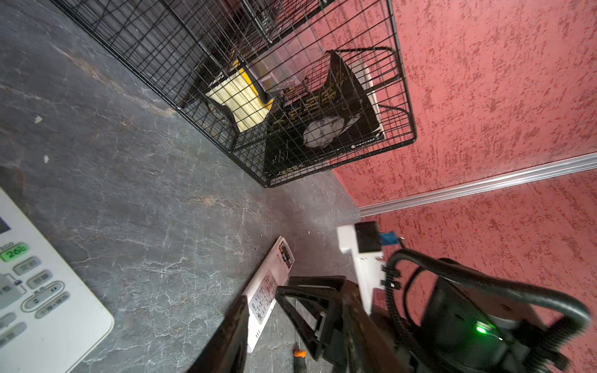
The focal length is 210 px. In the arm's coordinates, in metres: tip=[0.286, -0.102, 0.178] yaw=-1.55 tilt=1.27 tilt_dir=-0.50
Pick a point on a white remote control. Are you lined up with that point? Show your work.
White remote control: pixel (57, 321)
Going straight down, the gripper lands at: (117, 310)
Error right in the image ≈ -0.038 m
Error up in the image ≈ -0.006 m
Image right, in the arm's axes = (cos(yaw), sin(yaw)) = (cos(-1.55), sin(-1.55)) = (0.021, -1.000)
Image up, in the arm's axes = (-sin(yaw), cos(yaw)) = (1.000, 0.021)
Move = error right · image right + error up · image up = -0.038 · (0.021, -1.000) + (-0.006) · (1.000, 0.021) = (-0.007, 0.038) m
Target = tip + move = (0.286, -0.102) + (-0.007, 0.038) = (0.279, -0.064) m
Length of the move = √((-0.007)² + 0.038²) = 0.039 m
Lined up (within 0.02 m)? 0.039 ≥ 0.02, so no
